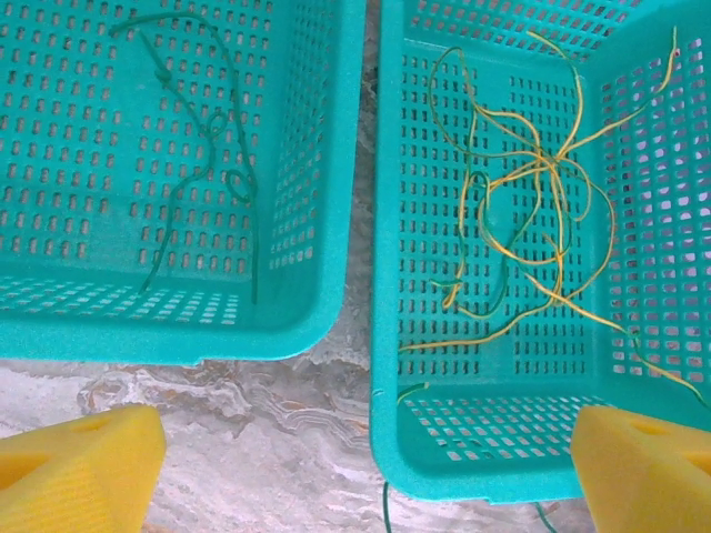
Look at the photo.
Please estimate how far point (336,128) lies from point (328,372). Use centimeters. The distance is about 17.1 cm.
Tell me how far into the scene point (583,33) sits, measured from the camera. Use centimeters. Point (583,33) sits about 35.4 cm away.
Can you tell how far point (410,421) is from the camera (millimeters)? The depth is 271 mm.
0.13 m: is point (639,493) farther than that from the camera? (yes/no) No.
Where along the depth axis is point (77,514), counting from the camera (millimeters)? 68 mm or so.
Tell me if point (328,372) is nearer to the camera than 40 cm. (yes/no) Yes.
